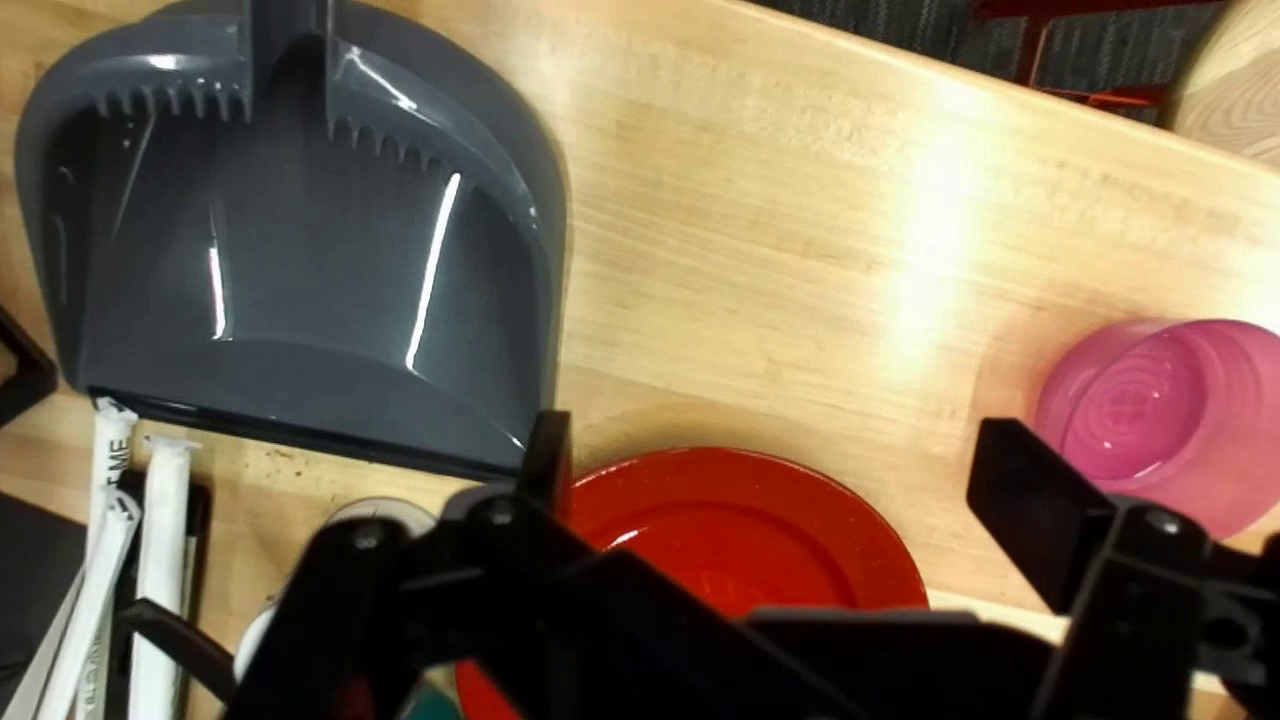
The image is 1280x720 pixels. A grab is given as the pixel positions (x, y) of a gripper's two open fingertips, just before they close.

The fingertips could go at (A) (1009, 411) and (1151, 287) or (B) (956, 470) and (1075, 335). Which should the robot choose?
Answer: A

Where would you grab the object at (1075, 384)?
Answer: [[1015, 418], [1144, 284]]

